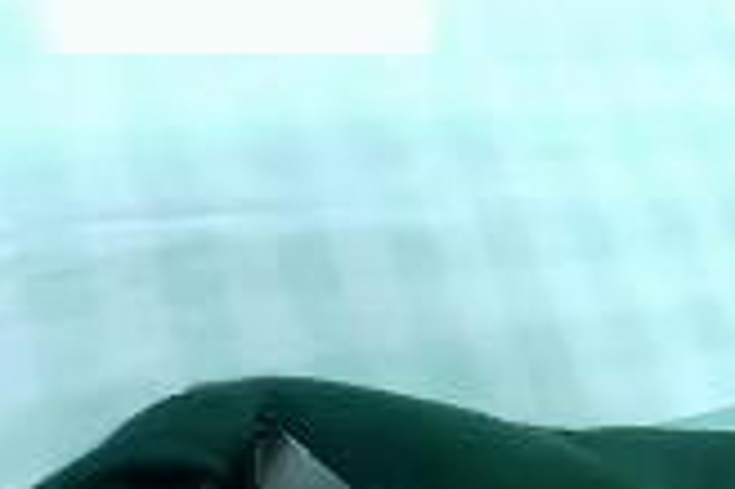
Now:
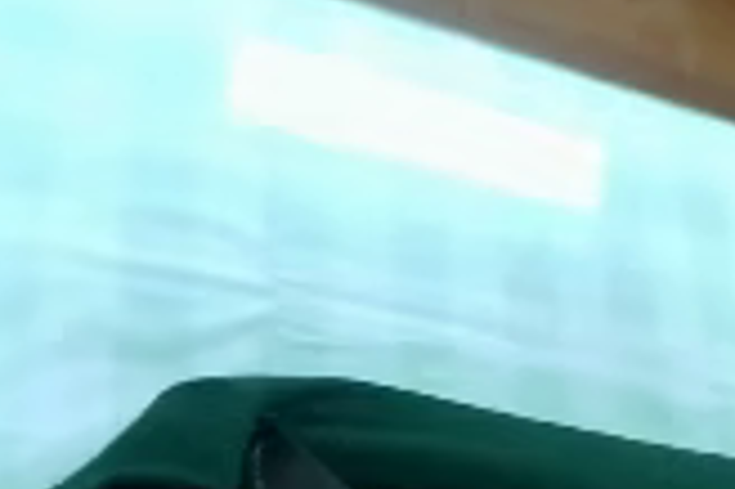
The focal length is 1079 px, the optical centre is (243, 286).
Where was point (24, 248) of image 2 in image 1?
out of view
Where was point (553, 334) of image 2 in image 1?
[271, 194]
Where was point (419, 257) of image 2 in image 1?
[120, 157]
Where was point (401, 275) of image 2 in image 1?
[106, 179]
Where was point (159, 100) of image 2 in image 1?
out of view
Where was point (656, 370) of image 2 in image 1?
[380, 200]
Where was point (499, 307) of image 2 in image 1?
[212, 182]
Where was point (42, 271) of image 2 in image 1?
out of view
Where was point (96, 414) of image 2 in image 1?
out of view
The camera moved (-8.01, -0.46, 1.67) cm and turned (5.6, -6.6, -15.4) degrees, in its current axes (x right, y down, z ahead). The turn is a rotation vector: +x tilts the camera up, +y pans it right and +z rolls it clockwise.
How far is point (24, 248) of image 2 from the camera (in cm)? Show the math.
Same point in image 1: out of view, so can't triangulate
Depth: about 48.7 cm
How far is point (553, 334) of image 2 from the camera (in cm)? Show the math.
Same point in image 1: (271, 194)
Lens distortion: small
Without the rotation = (271, 194) rotated by (-5.6, 6.6, 15.4) degrees = (404, 326)
Parallax in x = 404 - 553 = -149 px
Pixels from centre = 404 - 243 = 161 px
Depth = (focal length * move right - pixels from centre * move ahead) / parallax = (1079 * (-8.01) - 161 * 1.67) / (-149) = (-8642.79 - 268.87) / (-149) = -8911.66 / (-149) = 59.8 cm
